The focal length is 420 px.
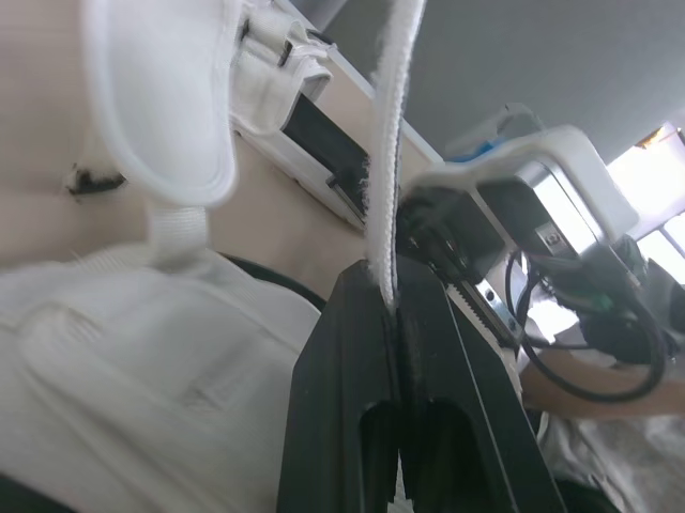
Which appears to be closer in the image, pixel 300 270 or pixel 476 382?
pixel 476 382

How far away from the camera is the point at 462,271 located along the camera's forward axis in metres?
0.187

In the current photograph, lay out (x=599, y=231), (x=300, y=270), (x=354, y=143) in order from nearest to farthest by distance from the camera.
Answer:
1. (x=599, y=231)
2. (x=300, y=270)
3. (x=354, y=143)

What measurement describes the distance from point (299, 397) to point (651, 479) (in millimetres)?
987

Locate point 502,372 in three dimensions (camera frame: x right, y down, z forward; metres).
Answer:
(0.024, 0.018, 0.063)

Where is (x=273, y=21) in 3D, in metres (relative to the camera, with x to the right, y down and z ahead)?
(-0.044, -0.147, 0.265)

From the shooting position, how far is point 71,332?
0.262ft

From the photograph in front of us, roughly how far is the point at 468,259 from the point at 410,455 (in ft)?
0.436

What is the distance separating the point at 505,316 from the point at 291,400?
16.2 centimetres

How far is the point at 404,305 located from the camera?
0.226 ft

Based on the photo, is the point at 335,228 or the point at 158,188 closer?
the point at 158,188

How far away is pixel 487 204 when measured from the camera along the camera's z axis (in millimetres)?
168

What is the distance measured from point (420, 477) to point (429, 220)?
0.133 m

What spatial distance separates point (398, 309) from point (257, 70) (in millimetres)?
251

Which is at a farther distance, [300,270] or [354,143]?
[354,143]

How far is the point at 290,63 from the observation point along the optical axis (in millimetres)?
276

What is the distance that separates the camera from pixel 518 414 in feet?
0.191

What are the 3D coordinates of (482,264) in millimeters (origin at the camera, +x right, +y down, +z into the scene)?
(61, 4, 186)

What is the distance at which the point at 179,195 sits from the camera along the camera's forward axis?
0.389ft

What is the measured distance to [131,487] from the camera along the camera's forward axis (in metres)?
0.074

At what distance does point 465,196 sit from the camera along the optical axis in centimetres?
17.8

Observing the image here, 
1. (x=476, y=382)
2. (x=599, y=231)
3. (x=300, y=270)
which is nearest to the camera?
(x=476, y=382)

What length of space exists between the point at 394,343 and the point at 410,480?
0.021 metres
